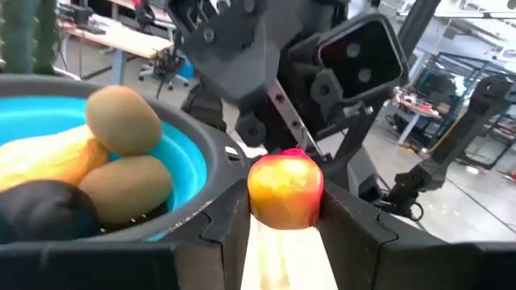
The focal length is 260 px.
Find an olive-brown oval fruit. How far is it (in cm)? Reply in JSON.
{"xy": [127, 186], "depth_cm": 19.4}
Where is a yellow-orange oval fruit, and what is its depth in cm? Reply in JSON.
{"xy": [285, 180], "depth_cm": 8.6}
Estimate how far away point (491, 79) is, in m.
0.561
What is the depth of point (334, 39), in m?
0.167
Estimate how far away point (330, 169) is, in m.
0.153
